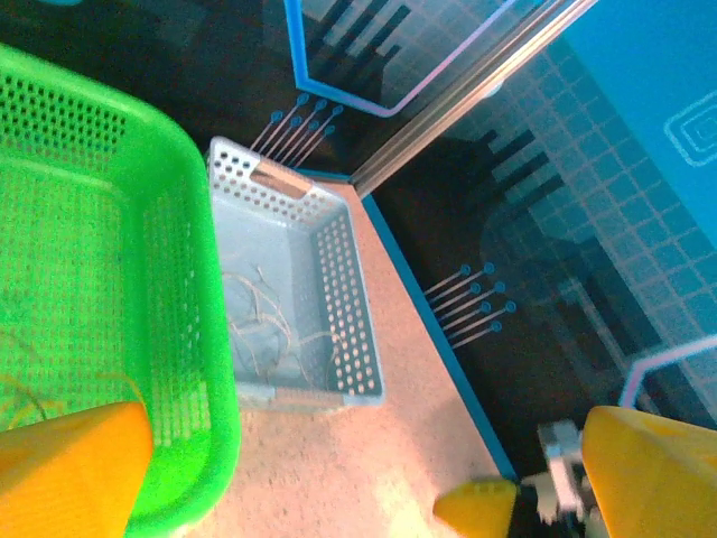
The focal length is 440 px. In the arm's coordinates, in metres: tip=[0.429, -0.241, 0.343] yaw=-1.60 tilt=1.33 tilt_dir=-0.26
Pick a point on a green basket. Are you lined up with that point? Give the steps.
Green basket: pixel (185, 258)
Spot straight below the gripper: below the picture
Error right in the picture ≈ 0.008 m
Error up in the picture ≈ 0.237 m
Picture right, in the arm's axes = (cos(yaw), sin(yaw)) = (cos(-1.60), sin(-1.60)) = (-0.029, -1.000)
Picture up, in the arm's axes = (-sin(yaw), cos(yaw)) = (1.000, -0.029)
Move = error right · picture right + error up · picture up = 0.008 · (-0.029, -1.000) + 0.237 · (1.000, -0.029) = (0.237, -0.015) m
New position = tip + move = (0.429, -0.241) + (0.237, -0.015) = (0.666, -0.256) m
Length of the move = √(0.237² + (-0.015)²) = 0.237 m
Lined up (within 0.02 m)? 0.237 ≥ 0.02, so no
